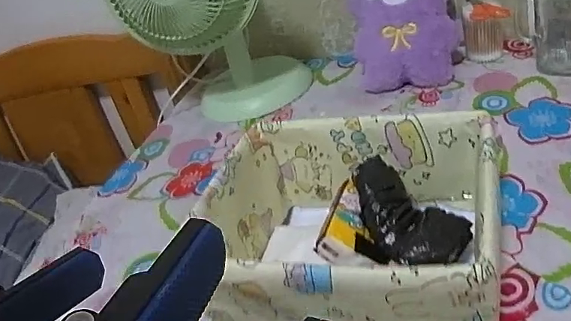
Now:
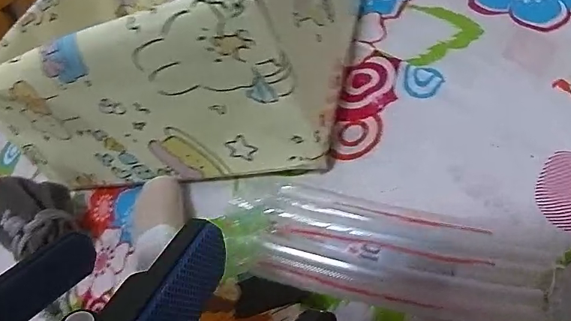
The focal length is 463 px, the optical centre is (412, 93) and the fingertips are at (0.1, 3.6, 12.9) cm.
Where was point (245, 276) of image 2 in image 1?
out of view
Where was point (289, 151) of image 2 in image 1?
out of view
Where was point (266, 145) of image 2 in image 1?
out of view
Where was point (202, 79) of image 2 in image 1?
[434, 312]
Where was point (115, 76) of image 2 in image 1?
[358, 300]
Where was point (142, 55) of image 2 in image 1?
[395, 296]
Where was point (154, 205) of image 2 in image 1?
out of view
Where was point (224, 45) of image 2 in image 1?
[464, 298]
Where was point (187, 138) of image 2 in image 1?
out of view
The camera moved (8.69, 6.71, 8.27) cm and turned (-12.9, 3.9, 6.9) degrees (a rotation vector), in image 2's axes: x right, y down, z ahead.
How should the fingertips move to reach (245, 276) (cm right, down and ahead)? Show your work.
Match in image 1: out of view, so can't triangulate
Estimated depth ≈ 14.4 cm
Right of the camera ≈ -5.8 cm
Down from the camera ≈ 6.3 cm
From the fingertips = (right, down, depth) - fingertips = (-5.8, 6.3, 14.4) - (0.1, 3.6, 12.9) = (-5.9, 2.7, 1.5) cm
Between the fingers? no
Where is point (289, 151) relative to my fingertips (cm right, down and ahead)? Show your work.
Match in image 1: out of view, so can't triangulate
Estimated depth ≈ 19.3 cm
Right of the camera ≈ -5.3 cm
Down from the camera ≈ 2.5 cm
From the fingertips = (right, down, depth) - fingertips = (-5.3, 2.5, 19.3) - (0.1, 3.6, 12.9) = (-5.4, -1.1, 6.4) cm
Between the fingers? no
